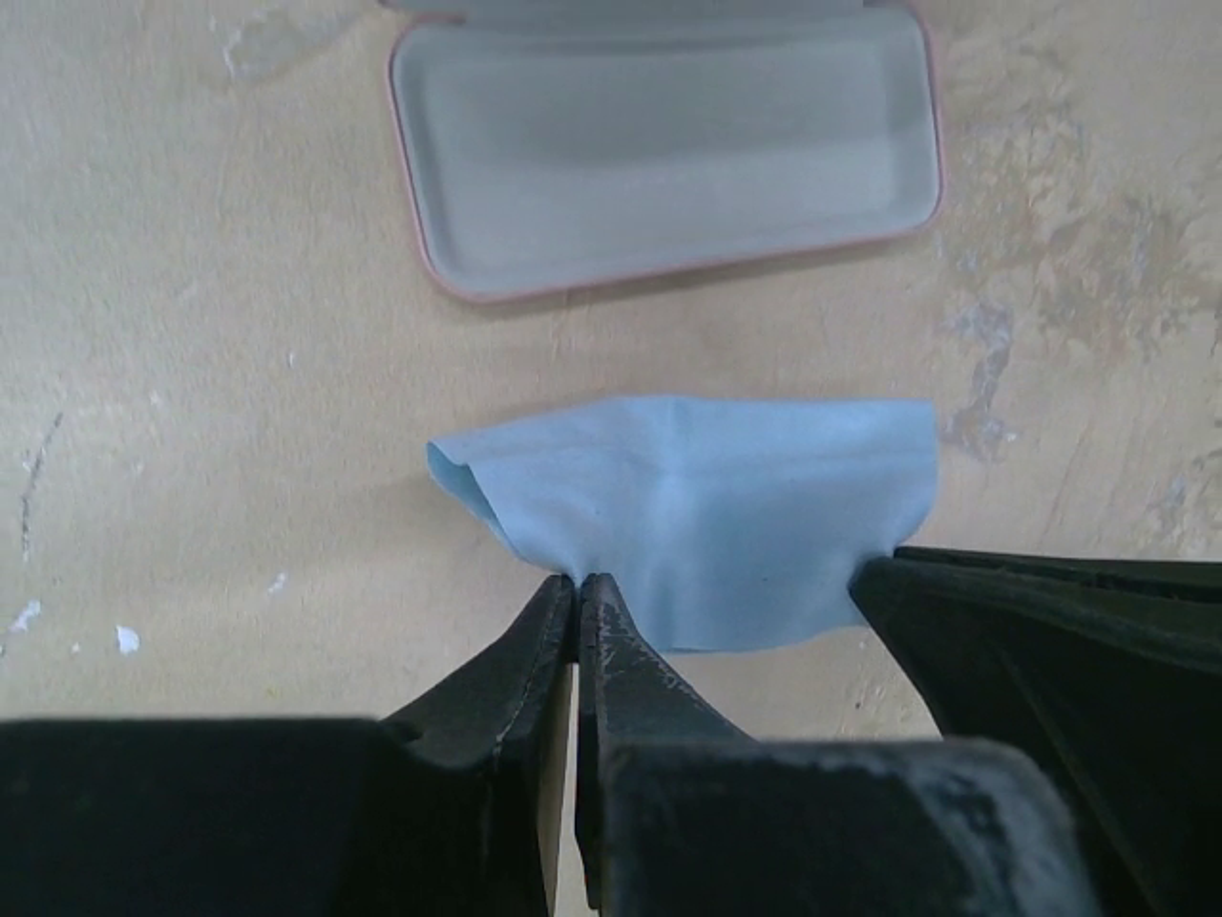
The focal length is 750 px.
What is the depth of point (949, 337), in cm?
25.8
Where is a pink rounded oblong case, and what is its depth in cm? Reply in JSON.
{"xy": [596, 142], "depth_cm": 20.9}
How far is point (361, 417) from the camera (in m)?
0.198
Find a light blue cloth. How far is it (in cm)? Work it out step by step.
Location: (732, 514)
Edges: (487, 523), (919, 523)
Size in pixels = 919 - 487 = 432 px
Physical size: about 9.9 cm
Distance from the camera = focal length * physical size / size in pixels = 750 * 9.9 / 432 = 17.2 cm
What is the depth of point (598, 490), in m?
0.156
